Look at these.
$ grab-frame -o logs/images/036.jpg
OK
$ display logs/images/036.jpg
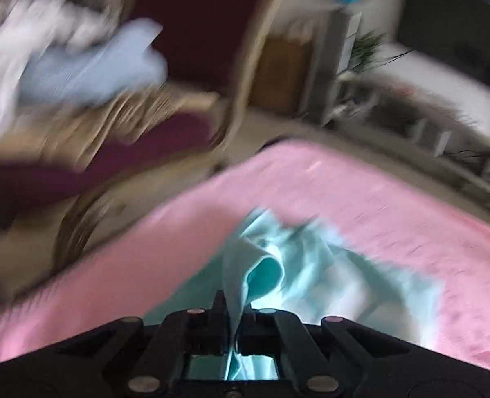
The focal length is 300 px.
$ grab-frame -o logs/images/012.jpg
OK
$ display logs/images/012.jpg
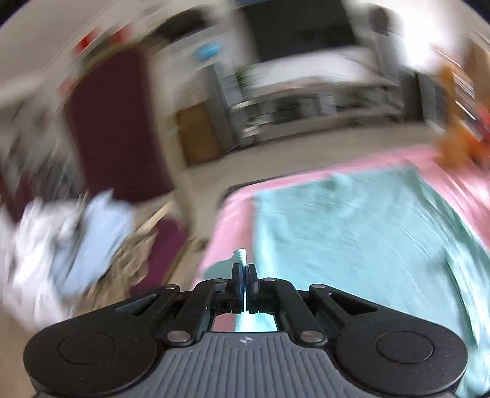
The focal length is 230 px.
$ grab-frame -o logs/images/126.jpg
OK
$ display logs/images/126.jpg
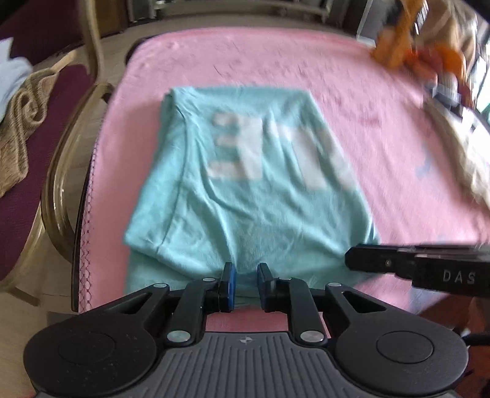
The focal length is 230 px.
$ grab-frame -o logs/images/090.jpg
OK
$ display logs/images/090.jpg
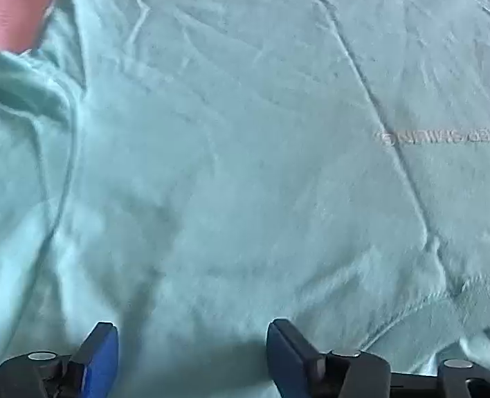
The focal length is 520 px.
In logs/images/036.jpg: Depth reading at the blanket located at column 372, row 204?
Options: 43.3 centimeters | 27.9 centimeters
43.3 centimeters
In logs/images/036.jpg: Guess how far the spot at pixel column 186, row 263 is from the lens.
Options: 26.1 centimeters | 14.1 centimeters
26.1 centimeters
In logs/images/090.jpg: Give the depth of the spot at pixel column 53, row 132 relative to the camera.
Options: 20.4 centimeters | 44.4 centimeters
20.4 centimeters
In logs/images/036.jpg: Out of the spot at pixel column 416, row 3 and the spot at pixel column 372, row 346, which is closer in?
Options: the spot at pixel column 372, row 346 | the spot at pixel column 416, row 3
the spot at pixel column 372, row 346
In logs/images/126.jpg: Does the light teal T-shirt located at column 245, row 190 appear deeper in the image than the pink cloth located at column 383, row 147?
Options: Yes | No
No
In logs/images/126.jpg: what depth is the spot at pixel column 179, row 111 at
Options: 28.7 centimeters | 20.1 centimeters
20.1 centimeters
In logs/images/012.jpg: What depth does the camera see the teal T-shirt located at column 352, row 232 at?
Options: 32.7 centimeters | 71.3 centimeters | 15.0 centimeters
32.7 centimeters
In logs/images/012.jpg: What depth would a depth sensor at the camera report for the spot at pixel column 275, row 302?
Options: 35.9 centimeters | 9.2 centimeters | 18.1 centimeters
9.2 centimeters
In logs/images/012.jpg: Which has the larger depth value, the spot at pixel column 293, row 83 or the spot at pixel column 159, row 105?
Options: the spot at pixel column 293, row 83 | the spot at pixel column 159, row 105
the spot at pixel column 293, row 83
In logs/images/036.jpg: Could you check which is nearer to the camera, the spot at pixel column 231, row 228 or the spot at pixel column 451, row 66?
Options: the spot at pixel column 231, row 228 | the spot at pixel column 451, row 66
the spot at pixel column 231, row 228
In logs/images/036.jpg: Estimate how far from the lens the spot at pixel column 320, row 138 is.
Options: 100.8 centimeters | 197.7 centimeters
197.7 centimeters
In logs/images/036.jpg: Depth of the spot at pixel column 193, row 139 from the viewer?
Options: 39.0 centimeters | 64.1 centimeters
39.0 centimeters
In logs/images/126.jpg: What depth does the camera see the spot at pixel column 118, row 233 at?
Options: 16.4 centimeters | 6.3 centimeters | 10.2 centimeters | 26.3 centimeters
16.4 centimeters
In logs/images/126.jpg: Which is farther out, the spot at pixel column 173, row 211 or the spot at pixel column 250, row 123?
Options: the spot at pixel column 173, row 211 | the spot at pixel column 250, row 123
the spot at pixel column 250, row 123
